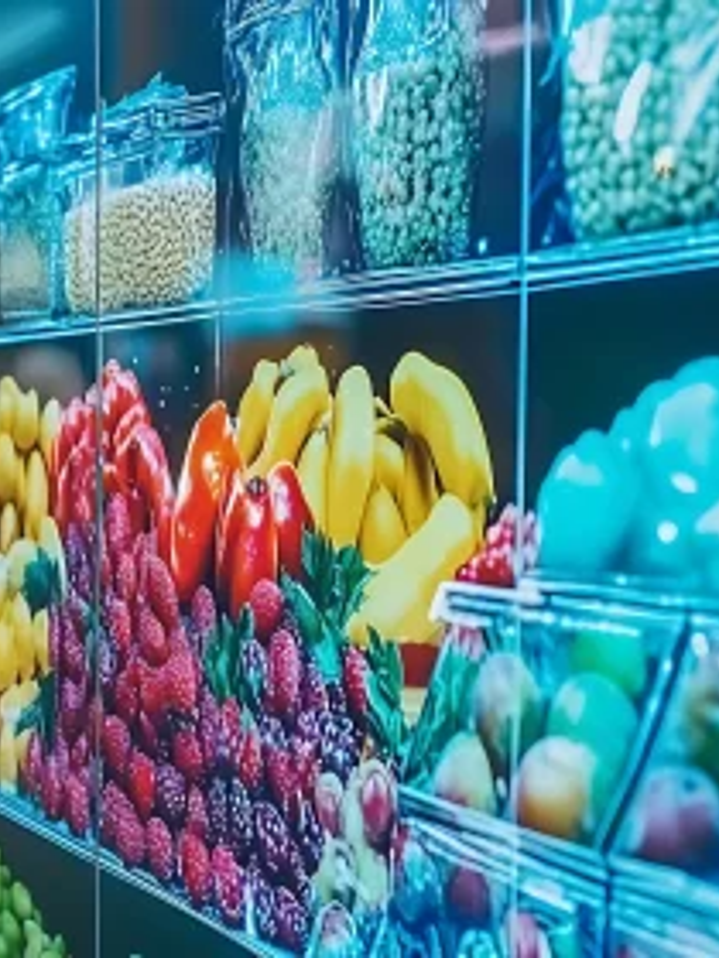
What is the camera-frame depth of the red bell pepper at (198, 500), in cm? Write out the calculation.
Edge pixels: (228, 412), (177, 594)
Actual size across the line of sight ≈ 17.4 cm
Size in the image = √((228 - 177)² + (594 - 412)²) = 189 px
Focal length ≈ 2000 px
Depth = focal length × actual size / size in the image = 2000 × 17.4 / 189 = 184.1 cm
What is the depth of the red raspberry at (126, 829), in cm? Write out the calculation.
Edge pixels: (109, 783), (139, 864)
Actual size across the line of sight ≈ 8.7 cm
Size in the image = √((139 - 109)² + (864 - 783)²) = 86 px
Depth = focal length × actual size / size in the image = 2000 × 8.7 / 86 = 202.3 cm
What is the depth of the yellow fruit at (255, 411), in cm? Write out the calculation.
Edge pixels: (269, 360), (243, 463)
Actual size across the line of sight ≈ 9.3 cm
Size in the image = √((269 - 243)² + (463 - 360)²) = 106 px
Depth = focal length × actual size / size in the image = 2000 × 9.3 / 106 = 175.5 cm
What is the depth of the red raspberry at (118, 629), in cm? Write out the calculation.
Edge pixels: (117, 597), (119, 652)
Actual size across the line of sight ≈ 5.5 cm
Size in the image = √((119 - 117)² + (652 - 597)²) = 55 px
Depth = focal length × actual size / size in the image = 2000 × 5.5 / 55 = 200.0 cm
